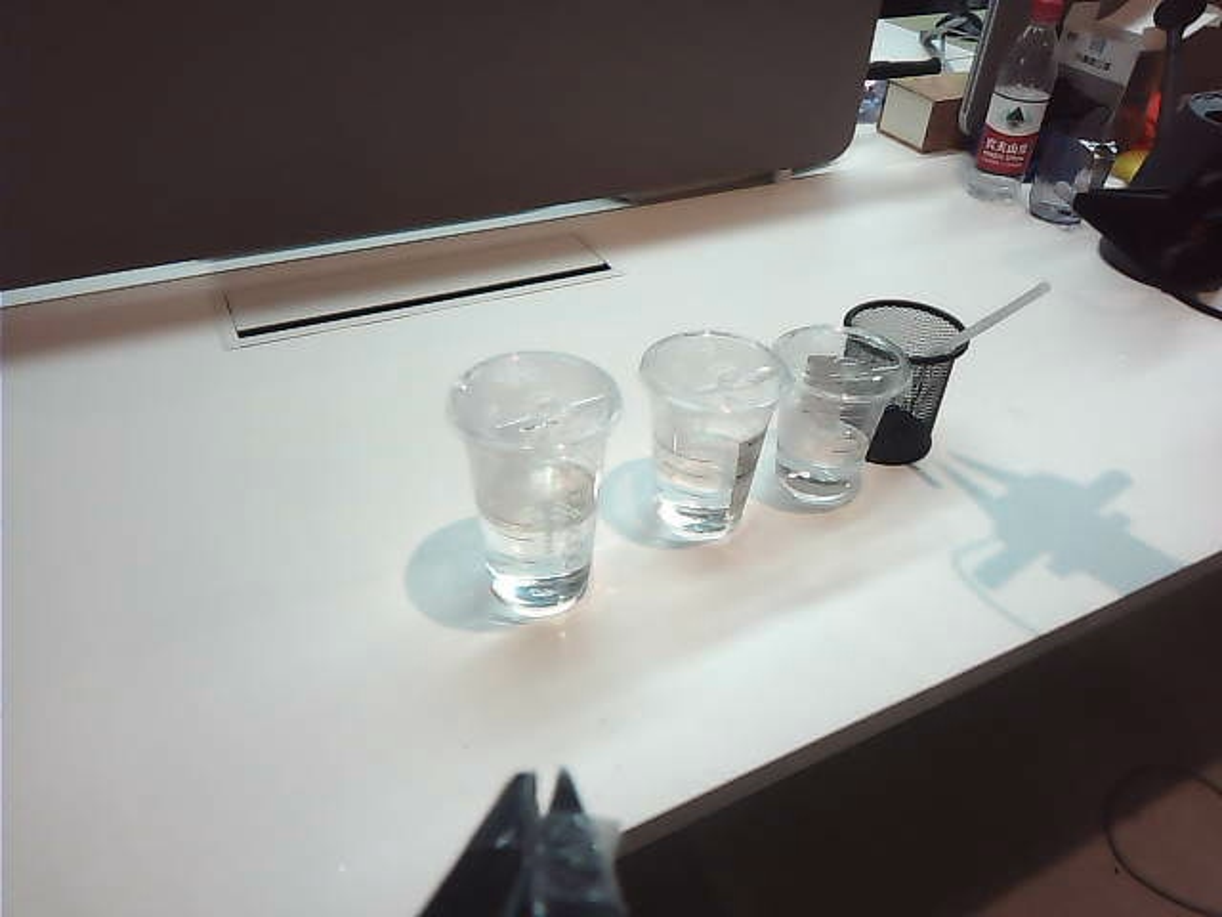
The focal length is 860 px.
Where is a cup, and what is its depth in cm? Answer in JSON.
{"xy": [531, 411], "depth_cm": 46.9}
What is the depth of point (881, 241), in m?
1.01
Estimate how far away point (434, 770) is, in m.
0.46
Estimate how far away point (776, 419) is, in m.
0.69
